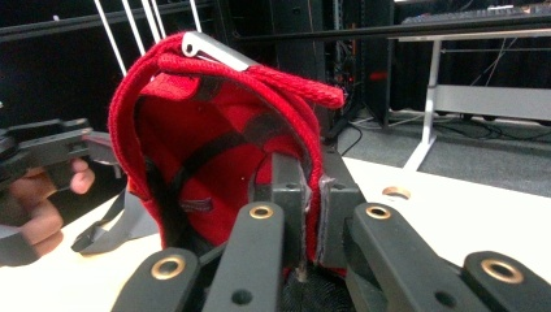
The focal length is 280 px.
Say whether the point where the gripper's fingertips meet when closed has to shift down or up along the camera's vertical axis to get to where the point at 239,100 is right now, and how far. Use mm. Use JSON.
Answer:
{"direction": "up", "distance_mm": 32}

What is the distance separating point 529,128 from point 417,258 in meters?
2.262

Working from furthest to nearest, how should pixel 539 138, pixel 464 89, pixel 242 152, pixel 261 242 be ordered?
1. pixel 539 138
2. pixel 464 89
3. pixel 242 152
4. pixel 261 242

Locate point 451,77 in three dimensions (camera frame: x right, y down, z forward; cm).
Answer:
(109.0, -48.8, 172.1)

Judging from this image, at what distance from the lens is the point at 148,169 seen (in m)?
0.141

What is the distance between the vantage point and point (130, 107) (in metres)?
0.113

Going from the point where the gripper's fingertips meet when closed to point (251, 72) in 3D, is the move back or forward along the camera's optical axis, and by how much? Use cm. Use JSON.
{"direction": "back", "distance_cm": 1.9}

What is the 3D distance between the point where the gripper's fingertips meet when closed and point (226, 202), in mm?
73

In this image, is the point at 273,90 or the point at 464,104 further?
the point at 464,104

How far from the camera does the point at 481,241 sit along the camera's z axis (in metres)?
0.404

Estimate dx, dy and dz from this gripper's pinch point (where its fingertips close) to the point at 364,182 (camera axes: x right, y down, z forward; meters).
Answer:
(0.171, 0.044, 0.451)

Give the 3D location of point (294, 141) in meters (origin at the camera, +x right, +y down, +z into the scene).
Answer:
(0.008, -0.006, 0.106)

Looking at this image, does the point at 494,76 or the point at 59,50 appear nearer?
the point at 59,50

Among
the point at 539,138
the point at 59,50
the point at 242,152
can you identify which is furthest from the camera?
the point at 539,138

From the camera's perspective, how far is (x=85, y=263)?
491 millimetres

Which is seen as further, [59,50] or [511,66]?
[511,66]

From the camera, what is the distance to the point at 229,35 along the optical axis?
1.512 meters

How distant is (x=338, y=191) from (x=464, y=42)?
6.431ft

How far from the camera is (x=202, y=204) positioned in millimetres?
172

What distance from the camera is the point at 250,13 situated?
153.2 cm

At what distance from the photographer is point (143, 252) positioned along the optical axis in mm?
492

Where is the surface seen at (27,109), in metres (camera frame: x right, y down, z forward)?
(-0.870, -0.165, 0.988)

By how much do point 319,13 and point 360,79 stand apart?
2.273ft

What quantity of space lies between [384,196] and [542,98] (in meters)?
1.312

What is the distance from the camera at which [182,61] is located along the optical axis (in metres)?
0.095

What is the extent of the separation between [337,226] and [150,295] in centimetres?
5.4

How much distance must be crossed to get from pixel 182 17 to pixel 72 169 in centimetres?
131.4
